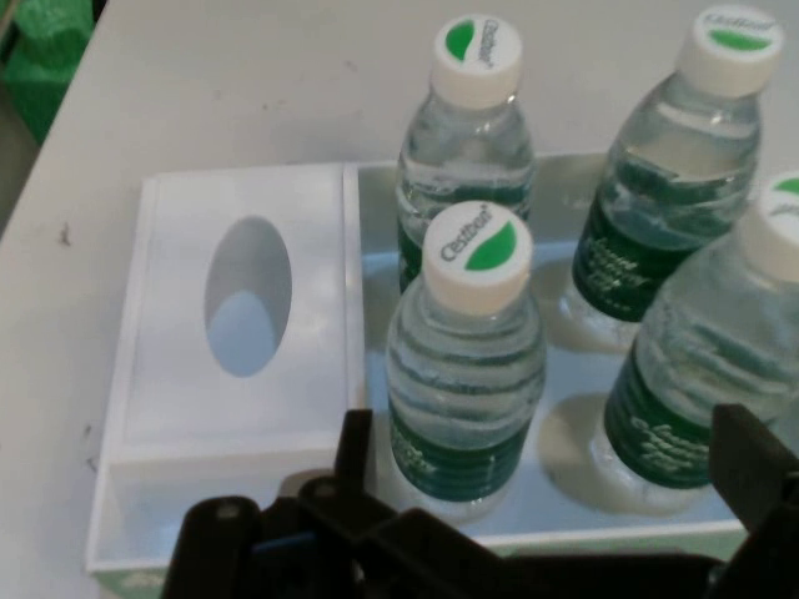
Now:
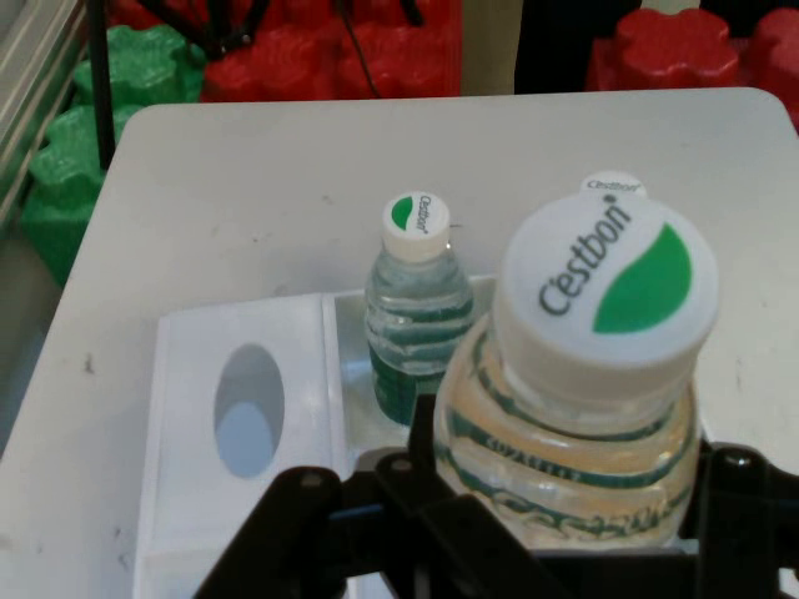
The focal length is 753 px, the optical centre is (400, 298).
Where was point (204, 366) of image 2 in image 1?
[194, 241]
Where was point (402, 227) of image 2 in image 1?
[459, 57]
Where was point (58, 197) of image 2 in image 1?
[44, 54]
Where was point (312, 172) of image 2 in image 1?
[336, 32]
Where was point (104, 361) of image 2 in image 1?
[83, 235]
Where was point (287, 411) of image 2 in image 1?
[294, 301]
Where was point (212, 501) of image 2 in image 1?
[197, 402]
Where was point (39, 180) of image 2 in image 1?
[24, 33]
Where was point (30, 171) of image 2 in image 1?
[15, 22]
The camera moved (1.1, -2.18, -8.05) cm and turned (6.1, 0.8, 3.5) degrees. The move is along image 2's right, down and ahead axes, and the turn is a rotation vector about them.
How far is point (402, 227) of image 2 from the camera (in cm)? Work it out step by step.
Same point in image 1: (459, 57)
Lens distortion: small
Corrected for the turn = (459, 57) rotated by (-6.1, -0.8, -3.5) degrees = (435, 140)
Disparity in y = 140 - 227 = -87 px
Pixels from centre = 140 - 298 = -158 px
Depth = (focal length · move down - pixels from centre · move ahead) / disparity = (753 · (-2.18) - (-158) · (-8.05)) / (-87) = (-1641.54 - 1271.9) / (-87) = -2913.44 / (-87) = 33.5 cm
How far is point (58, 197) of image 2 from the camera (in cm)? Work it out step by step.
Same point in image 1: (44, 54)
Lens distortion: small
Corrected for the turn = (44, 54) rotated by (-6.1, -0.8, -3.5) degrees = (29, 160)
Disparity in y = 160 - 197 = -37 px
Pixels from centre = 160 - 298 = -138 px
Depth = (focal length · move down - pixels from centre · move ahead) / disparity = (753 · (-2.18) - (-138) · (-8.05)) / (-37) = (-1641.54 - 1110.9) / (-37) = -2752.44 / (-37) = 74.4 cm
